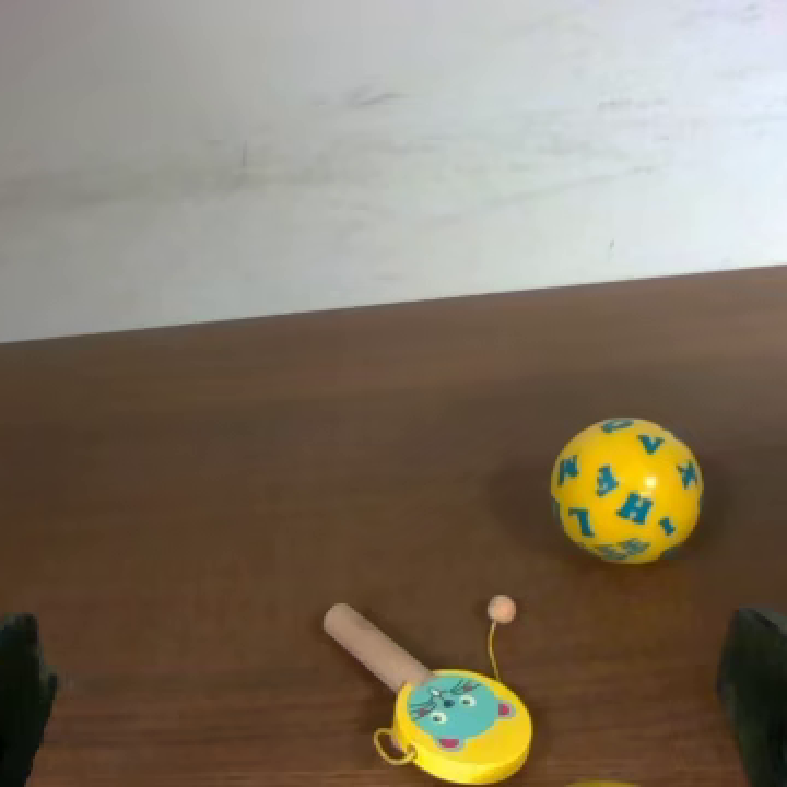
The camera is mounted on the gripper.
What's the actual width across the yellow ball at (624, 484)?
roughly 6.7 centimeters
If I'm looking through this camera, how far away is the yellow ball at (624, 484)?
I'd estimate 31.4 centimeters.
